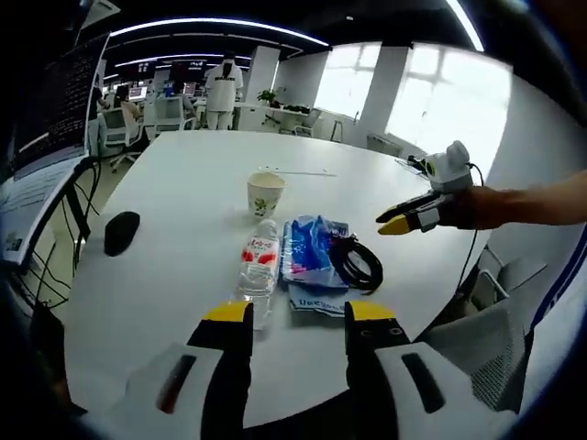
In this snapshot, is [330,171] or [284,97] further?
[284,97]

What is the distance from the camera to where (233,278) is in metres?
0.26

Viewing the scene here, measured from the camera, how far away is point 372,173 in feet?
2.91

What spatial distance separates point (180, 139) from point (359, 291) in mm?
920

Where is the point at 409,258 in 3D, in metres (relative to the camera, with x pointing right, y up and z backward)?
(0.256, -0.093, -0.394)

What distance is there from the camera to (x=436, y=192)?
0.27 m

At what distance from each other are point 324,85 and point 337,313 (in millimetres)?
5048

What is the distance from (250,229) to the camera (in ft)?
1.17

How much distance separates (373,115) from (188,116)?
9.635 feet

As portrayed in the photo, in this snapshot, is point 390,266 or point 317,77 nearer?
point 390,266

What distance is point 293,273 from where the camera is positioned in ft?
0.87

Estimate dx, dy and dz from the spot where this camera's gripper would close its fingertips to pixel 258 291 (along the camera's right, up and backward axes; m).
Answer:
(-0.046, -0.036, -0.088)

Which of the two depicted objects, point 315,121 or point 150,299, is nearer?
point 150,299

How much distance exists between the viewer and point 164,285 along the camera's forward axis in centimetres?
21.0

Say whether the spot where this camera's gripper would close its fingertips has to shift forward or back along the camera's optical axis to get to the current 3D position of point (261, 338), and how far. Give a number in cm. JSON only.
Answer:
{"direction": "forward", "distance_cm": 7.2}

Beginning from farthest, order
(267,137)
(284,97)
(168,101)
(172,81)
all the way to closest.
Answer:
(284,97) → (172,81) → (168,101) → (267,137)

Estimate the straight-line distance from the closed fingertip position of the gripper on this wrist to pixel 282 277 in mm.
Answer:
164

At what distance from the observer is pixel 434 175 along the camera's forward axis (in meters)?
0.25

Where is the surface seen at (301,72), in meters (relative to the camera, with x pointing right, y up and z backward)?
(0.045, 4.320, -4.562)

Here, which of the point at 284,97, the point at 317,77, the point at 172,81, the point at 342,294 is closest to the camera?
the point at 342,294

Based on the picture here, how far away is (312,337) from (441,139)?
282.3 centimetres

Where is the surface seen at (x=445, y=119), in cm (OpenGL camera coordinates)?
(195.2, 132.5, -178.8)

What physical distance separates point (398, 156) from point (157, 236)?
2963mm

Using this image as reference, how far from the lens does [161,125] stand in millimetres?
1794

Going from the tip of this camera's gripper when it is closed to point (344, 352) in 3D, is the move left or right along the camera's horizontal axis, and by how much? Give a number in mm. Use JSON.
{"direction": "right", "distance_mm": 60}

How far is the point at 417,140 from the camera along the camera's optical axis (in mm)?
2267

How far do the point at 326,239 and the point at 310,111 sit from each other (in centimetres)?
352.9
